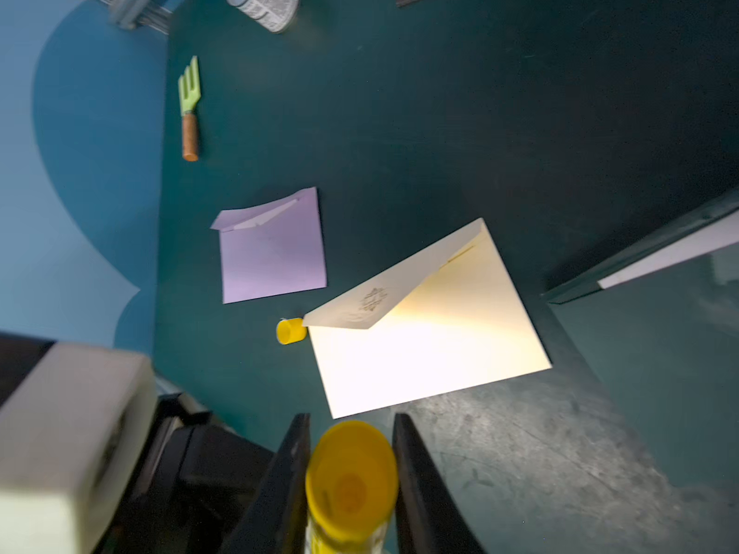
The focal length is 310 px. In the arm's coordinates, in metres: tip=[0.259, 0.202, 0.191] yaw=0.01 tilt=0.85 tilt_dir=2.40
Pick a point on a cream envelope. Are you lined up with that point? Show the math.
Cream envelope: pixel (426, 343)
Spot straight below the gripper: (358, 437)
Error right in the picture ≈ -0.063 m (as if seen from straight overhead; perspective puts the point's pixel right of the landing spot)
Error up in the picture ≈ -0.005 m (as if seen from straight overhead; perspective puts the point's pixel above the landing spot)
Picture right, in the arm's axes = (cos(yaw), sin(yaw)) = (cos(0.01), sin(0.01)) = (1.000, 0.010)
Picture up, in the arm's axes = (-sin(yaw), cos(yaw)) = (-0.010, 1.000)
Move = error right × picture right + error up × picture up = -0.063 × (1.000, 0.010) + (-0.005) × (-0.010, 1.000) = (-0.063, -0.006) m
New position = tip + move = (0.259, 0.202) + (-0.063, -0.006) = (0.196, 0.196) m
Distance to move = √((-0.063)² + (-0.006)²) = 0.063 m
Lined up (within 0.02 m)? 0.063 ≥ 0.02, so no
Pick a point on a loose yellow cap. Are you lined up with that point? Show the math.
Loose yellow cap: pixel (292, 329)
Spot straight below the gripper: (358, 437)
Error right in the picture ≈ -0.223 m
Error up in the picture ≈ -0.007 m (as if seen from straight overhead; perspective puts the point's pixel above the landing spot)
Picture right, in the arm's axes = (cos(yaw), sin(yaw)) = (cos(0.01), sin(0.01)) = (1.000, 0.010)
Picture up, in the arm's axes = (-sin(yaw), cos(yaw)) = (-0.010, 1.000)
Move = error right × picture right + error up × picture up = -0.223 × (1.000, 0.010) + (-0.007) × (-0.010, 1.000) = (-0.223, -0.009) m
New position = tip + move = (0.259, 0.202) + (-0.223, -0.009) = (0.036, 0.193) m
Distance to move = √((-0.223)² + (-0.009)²) = 0.223 m
Lined up (within 0.02 m)? 0.223 ≥ 0.02, so no
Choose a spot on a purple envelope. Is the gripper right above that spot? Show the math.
Purple envelope: pixel (273, 252)
Spot straight below the gripper: (358, 437)
Error right in the picture ≈ -0.275 m
Error up in the picture ≈ 0.081 m
Picture right, in the arm's axes = (cos(yaw), sin(yaw)) = (cos(0.01), sin(0.01)) = (1.000, 0.010)
Picture up, in the arm's axes = (-sin(yaw), cos(yaw)) = (-0.010, 1.000)
Move = error right × picture right + error up × picture up = -0.275 × (1.000, 0.010) + 0.081 × (-0.010, 1.000) = (-0.276, 0.078) m
New position = tip + move = (0.259, 0.202) + (-0.276, 0.078) = (-0.017, 0.280) m
Distance to move = √((-0.276)² + 0.078²) = 0.287 m
Lined up (within 0.02 m)? 0.287 ≥ 0.02, so no
